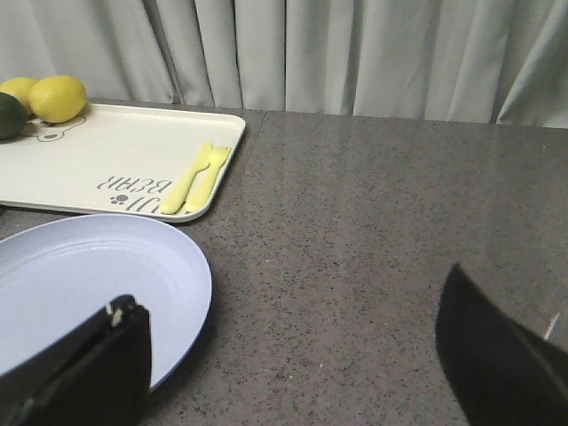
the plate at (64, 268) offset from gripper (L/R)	20.9 cm to the left
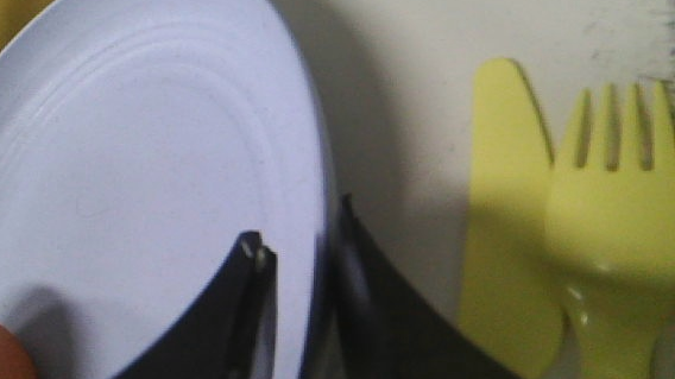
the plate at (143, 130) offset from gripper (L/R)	5.7 cm to the left
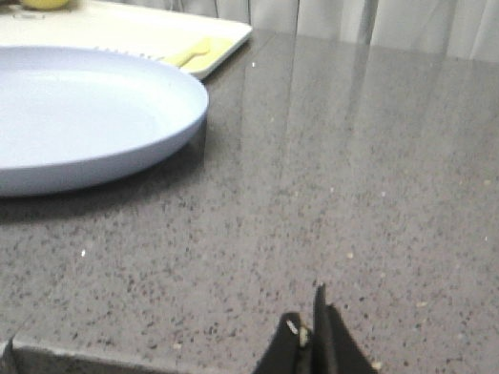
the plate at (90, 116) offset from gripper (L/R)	16.5 cm to the left
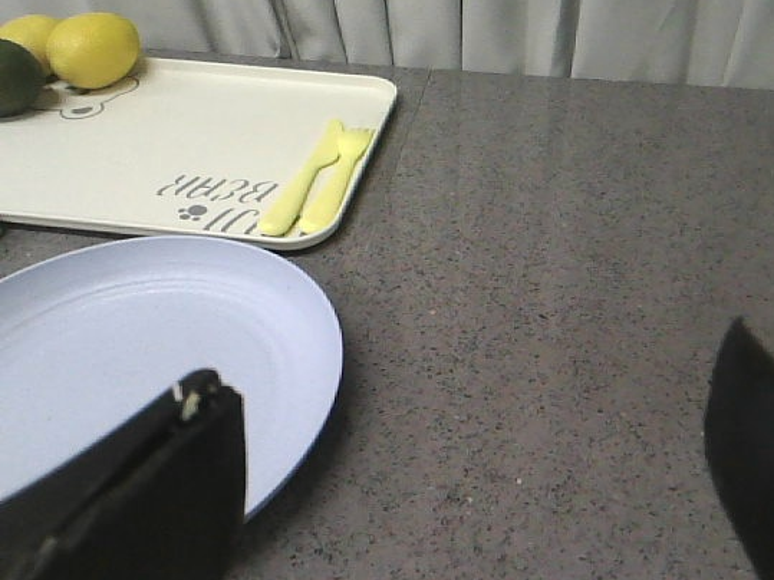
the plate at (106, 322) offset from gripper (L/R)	20.9 cm to the left
